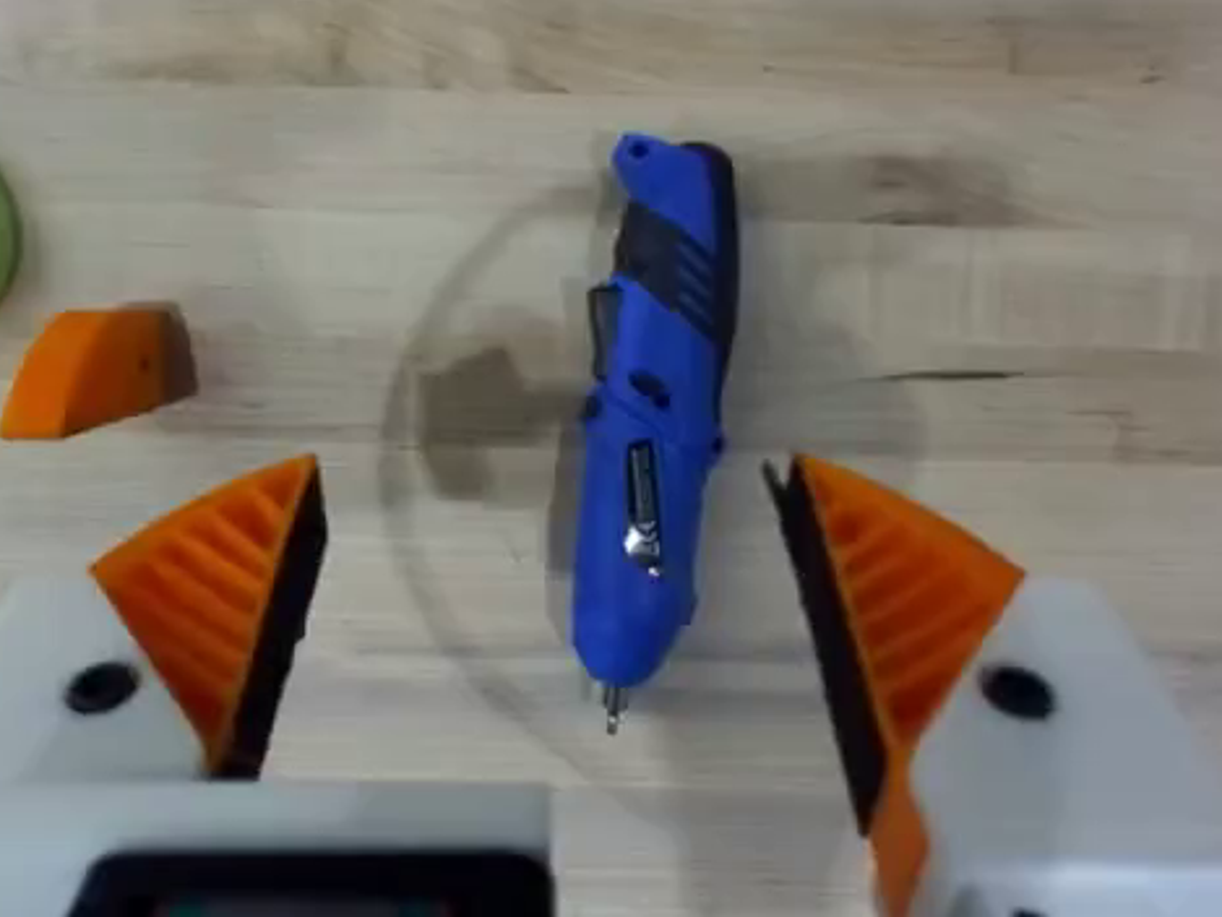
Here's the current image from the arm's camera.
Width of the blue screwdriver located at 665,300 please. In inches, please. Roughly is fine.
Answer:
2 inches.
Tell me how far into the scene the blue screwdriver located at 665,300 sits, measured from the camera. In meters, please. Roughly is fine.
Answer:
0.34 meters.
